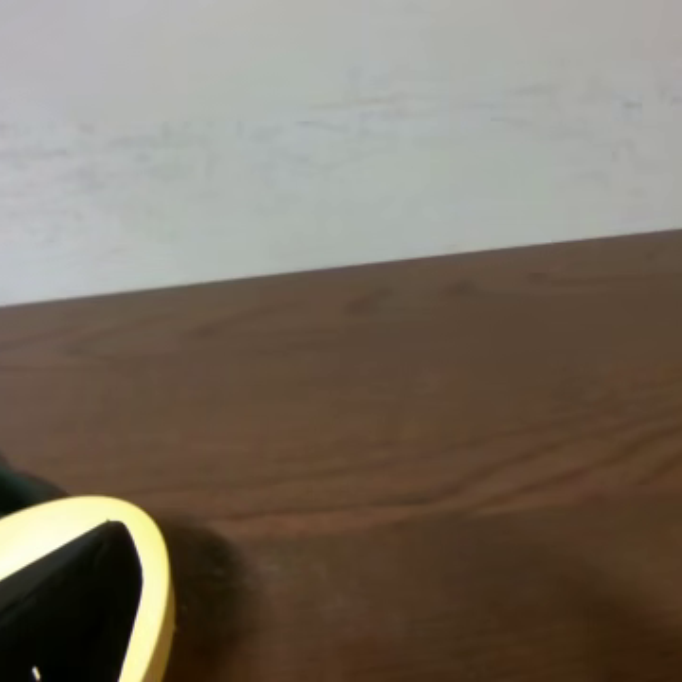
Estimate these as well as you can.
Is the yellow plate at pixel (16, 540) within a radius of 20 cm around the gripper fingertips?
no
